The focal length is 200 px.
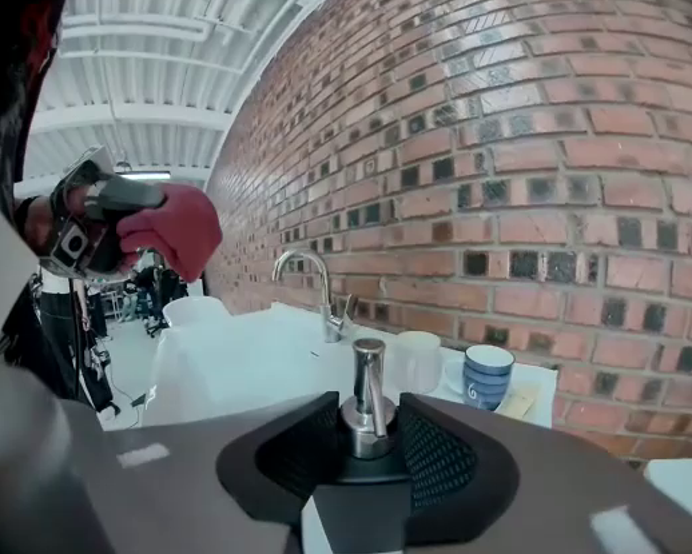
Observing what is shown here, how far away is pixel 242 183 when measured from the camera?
53.69 inches

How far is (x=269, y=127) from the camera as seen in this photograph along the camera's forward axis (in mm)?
987

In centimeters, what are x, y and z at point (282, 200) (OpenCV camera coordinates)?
(-28.2, -33.6, 86.7)

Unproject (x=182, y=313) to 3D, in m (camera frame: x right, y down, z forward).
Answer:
(-1.802, 0.353, 1.906)

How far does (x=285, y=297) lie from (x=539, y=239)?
2.995 ft

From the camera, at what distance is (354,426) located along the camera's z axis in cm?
8.4

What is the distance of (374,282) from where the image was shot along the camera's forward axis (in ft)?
1.682

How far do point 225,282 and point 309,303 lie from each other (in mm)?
1776

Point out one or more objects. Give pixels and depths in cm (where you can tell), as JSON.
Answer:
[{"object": "soap dispenser", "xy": [364, 522]}, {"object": "steel pump", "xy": [369, 395], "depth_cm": 8.9}]

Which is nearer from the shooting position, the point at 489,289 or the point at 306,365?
the point at 489,289

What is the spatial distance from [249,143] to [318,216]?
1123mm

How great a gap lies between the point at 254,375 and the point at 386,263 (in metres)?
0.416

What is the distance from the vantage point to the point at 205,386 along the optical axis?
0.377 metres

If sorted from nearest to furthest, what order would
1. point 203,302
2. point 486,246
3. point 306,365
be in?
point 486,246 → point 306,365 → point 203,302

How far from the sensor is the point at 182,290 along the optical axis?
3.384m

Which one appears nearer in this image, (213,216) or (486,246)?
(213,216)

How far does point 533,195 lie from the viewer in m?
0.239

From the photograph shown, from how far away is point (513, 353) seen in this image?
27.4 centimetres
